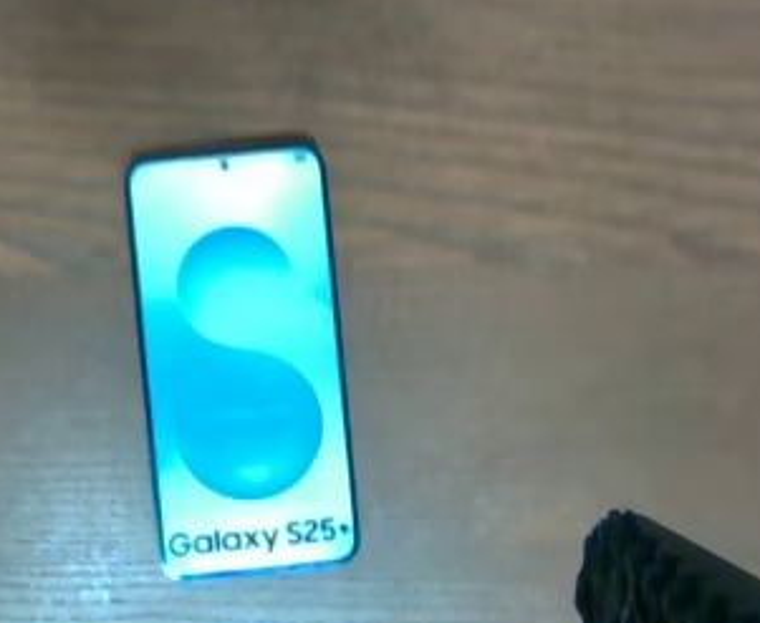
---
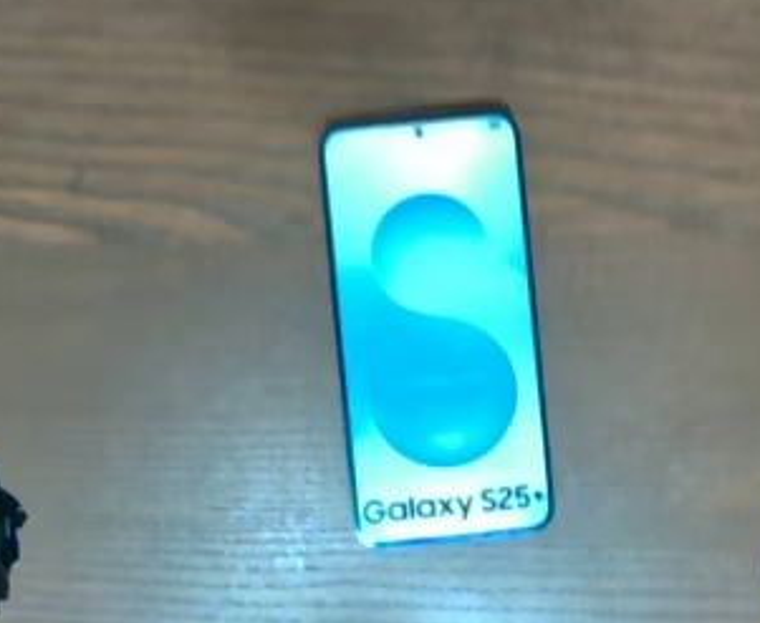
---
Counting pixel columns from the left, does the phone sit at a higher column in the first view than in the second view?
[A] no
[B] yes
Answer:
[A]
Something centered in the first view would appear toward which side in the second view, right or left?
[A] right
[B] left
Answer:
[A]
